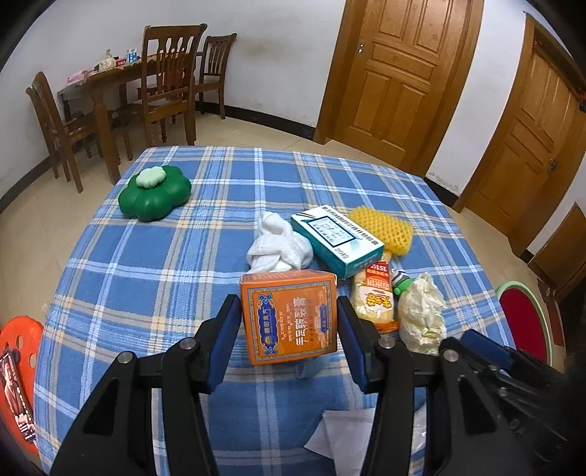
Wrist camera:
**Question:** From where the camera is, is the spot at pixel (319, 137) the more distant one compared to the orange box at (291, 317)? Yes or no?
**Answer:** yes

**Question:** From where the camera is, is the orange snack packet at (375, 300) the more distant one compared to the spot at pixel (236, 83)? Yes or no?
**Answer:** no

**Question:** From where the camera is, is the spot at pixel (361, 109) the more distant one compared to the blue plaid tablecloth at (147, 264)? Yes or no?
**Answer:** yes

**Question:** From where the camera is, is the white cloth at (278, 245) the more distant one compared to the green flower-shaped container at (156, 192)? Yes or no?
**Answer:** no

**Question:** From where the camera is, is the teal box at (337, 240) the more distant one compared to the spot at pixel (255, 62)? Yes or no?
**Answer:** no

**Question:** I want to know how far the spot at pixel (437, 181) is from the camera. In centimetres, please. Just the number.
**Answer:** 149.1

